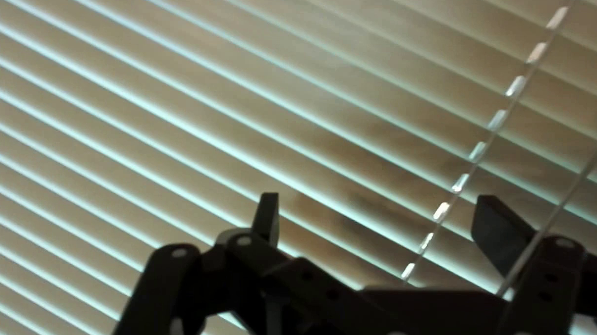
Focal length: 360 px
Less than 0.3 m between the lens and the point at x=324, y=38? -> Yes
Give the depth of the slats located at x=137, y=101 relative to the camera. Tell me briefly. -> Measured from the camera, the slats located at x=137, y=101 is 22.3 cm away.
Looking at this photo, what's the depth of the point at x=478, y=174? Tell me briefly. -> Measured from the camera, the point at x=478, y=174 is 19.5 cm away.
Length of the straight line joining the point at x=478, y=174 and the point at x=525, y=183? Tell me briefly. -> The point at x=478, y=174 and the point at x=525, y=183 are 2.5 cm apart.
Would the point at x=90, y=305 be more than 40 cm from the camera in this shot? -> No
